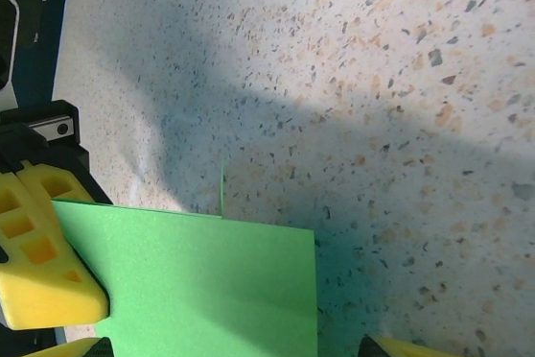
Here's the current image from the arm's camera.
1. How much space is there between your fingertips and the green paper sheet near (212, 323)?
~0.014 metres.
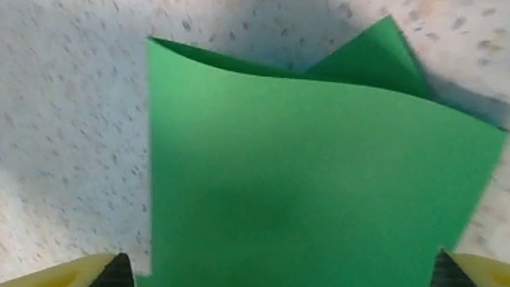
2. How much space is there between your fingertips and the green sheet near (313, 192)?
~0.067 metres.
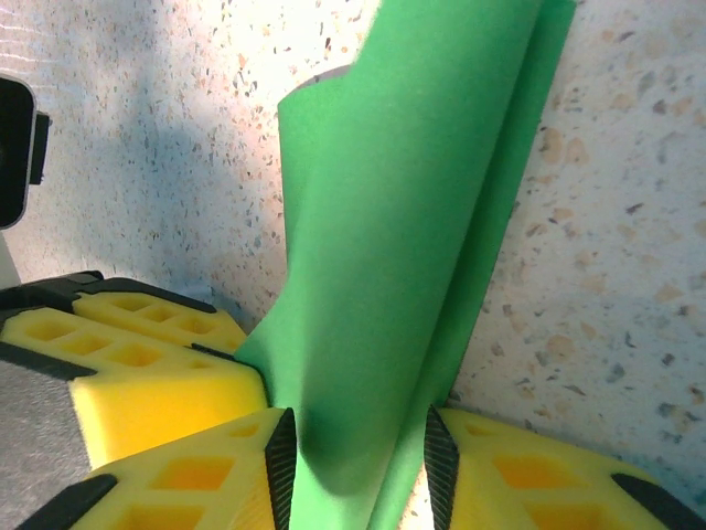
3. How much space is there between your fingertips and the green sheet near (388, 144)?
~0.059 metres.
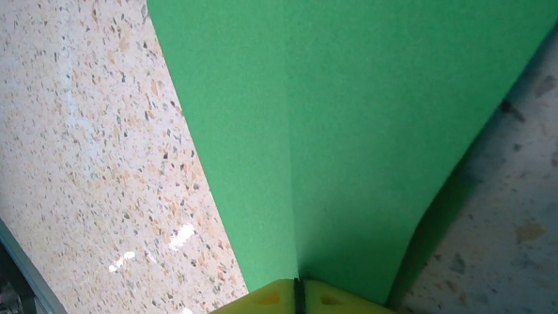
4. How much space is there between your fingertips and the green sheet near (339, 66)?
~0.058 metres.
